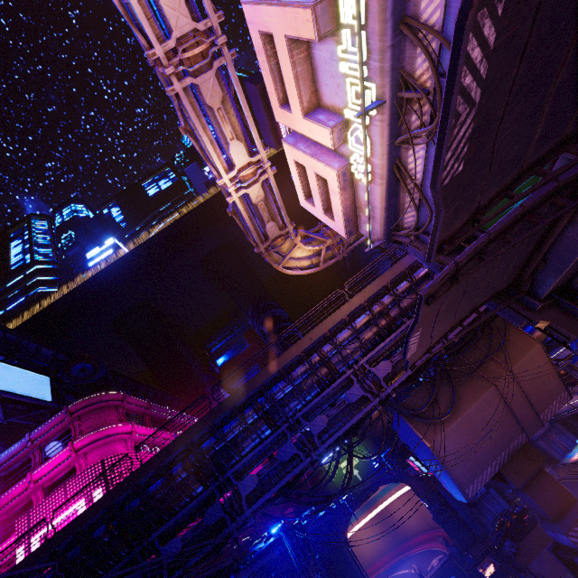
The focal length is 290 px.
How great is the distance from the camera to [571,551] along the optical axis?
55.4 ft

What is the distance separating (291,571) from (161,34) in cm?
3425

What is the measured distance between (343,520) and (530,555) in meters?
23.8

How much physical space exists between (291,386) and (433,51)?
16.1m

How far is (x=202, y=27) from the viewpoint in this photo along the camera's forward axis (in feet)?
32.0

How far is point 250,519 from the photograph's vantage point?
1499 centimetres

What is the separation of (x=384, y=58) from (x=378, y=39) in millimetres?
369

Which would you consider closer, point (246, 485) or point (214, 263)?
point (246, 485)

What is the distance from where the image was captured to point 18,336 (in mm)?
35281

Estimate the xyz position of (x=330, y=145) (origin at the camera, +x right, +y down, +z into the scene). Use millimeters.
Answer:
(1253, -4365, 8812)

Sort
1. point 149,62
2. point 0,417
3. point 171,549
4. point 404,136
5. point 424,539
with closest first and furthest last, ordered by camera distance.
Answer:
point 404,136 → point 149,62 → point 171,549 → point 0,417 → point 424,539

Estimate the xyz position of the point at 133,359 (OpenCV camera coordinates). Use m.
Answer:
(-41.81, 19.03, 77.56)

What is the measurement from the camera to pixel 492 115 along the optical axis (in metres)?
2.64

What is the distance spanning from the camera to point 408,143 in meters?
8.16

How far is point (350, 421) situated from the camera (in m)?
16.2

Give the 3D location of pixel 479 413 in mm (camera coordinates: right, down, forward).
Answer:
(11923, 7788, 18125)

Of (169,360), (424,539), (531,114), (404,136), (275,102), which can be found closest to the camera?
(531,114)

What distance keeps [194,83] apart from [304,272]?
1319 centimetres

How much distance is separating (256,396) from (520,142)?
1719cm

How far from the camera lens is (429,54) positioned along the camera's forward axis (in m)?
5.88

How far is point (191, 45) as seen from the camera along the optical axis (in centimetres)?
1021

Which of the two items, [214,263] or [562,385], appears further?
[214,263]

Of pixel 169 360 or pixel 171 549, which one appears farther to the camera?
pixel 169 360
